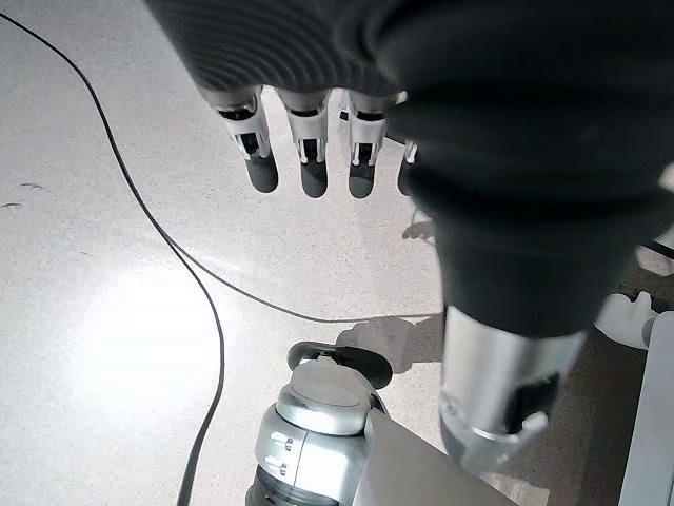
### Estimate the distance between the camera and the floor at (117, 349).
Depth: 22.7 inches.

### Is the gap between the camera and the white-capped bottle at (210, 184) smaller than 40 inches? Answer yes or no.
I don't see any white-capped bottle in this image.

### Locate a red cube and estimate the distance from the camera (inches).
There isn't a red cube in this view.

